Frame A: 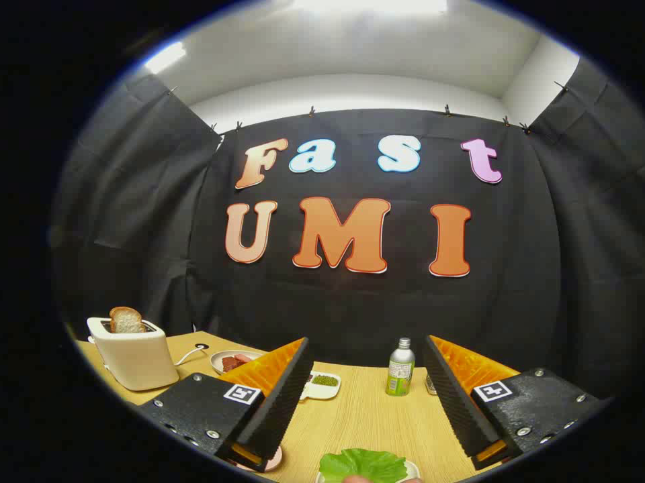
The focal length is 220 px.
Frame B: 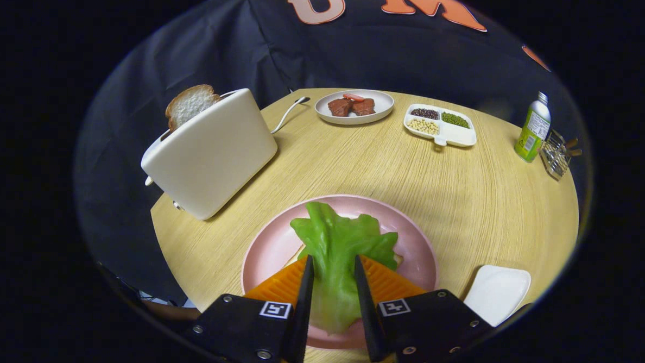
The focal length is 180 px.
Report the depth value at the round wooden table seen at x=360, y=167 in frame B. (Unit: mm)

Approximately 279 millimetres.

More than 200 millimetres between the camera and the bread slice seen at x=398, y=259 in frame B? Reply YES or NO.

NO.

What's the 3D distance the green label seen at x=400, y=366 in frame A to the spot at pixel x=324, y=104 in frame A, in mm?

Approximately 1567 millimetres.

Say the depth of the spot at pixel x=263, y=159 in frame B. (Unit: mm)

Approximately 313 millimetres.

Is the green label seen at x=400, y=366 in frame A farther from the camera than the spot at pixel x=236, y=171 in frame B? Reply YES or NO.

YES.

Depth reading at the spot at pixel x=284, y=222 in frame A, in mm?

Approximately 936 millimetres.

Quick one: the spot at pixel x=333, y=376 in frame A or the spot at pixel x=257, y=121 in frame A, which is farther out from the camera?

The spot at pixel x=257, y=121 in frame A.

